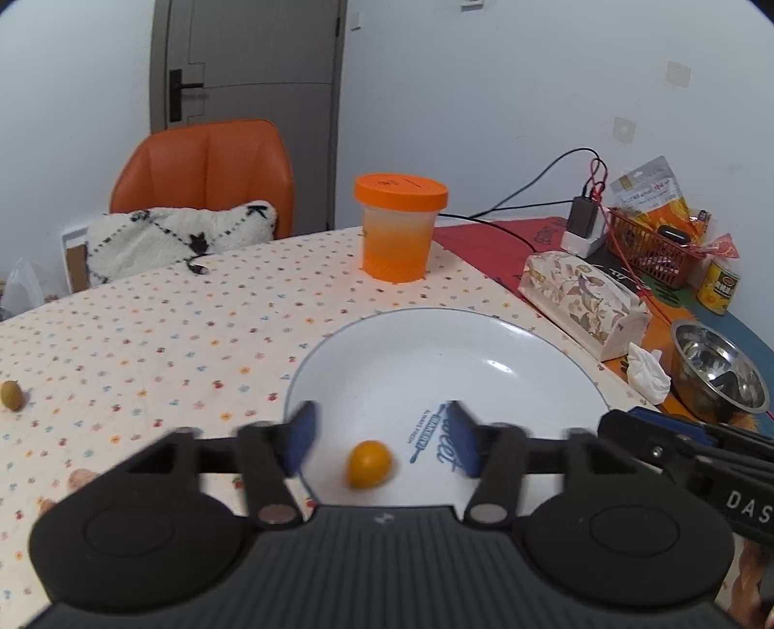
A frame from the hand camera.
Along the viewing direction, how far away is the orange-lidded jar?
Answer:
About 345 millimeters from the camera.
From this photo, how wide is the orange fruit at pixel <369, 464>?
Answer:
Maybe 24 millimeters.
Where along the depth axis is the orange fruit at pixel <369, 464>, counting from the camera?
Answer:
About 183 millimeters from the camera.
